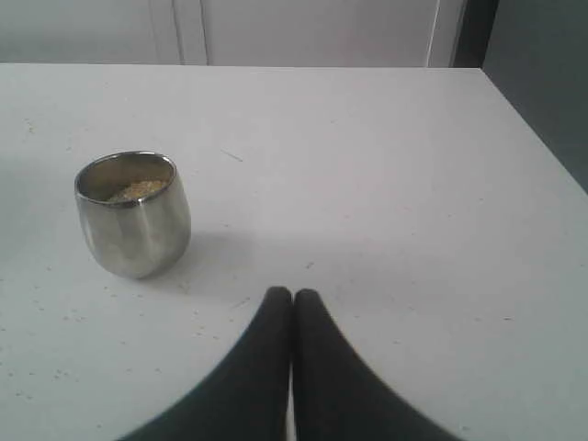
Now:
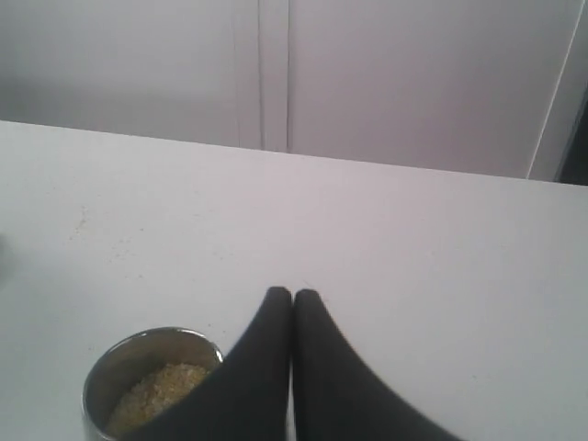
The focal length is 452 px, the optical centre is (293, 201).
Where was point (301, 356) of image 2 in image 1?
on the gripper
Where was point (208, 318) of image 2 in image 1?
hidden
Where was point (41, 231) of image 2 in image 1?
out of view
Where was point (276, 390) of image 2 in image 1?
on the gripper
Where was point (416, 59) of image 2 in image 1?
out of view
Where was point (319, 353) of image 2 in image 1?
on the gripper
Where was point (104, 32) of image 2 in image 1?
out of view
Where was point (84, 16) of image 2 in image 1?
out of view
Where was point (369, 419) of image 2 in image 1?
on the gripper
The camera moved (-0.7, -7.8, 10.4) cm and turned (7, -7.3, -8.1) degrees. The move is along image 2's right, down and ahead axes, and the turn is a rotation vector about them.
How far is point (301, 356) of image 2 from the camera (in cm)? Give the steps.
Same point in image 1: it moves with the camera, so can't triangulate
Estimated depth ≈ 8.6 cm
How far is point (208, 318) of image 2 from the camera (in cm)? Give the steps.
Same point in image 1: hidden, so can't triangulate
Estimated depth ≈ 36.8 cm
